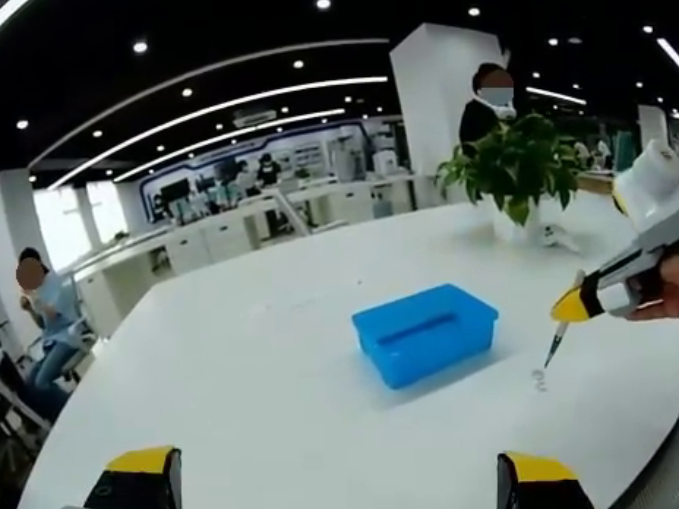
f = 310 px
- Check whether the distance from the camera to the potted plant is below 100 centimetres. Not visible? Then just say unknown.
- Yes
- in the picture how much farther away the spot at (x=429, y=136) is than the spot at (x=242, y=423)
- About 308.8 centimetres
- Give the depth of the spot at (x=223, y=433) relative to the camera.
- About 30.7 centimetres
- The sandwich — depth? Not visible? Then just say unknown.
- unknown
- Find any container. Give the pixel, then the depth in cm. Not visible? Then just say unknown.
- (x=425, y=332), 42.9 centimetres
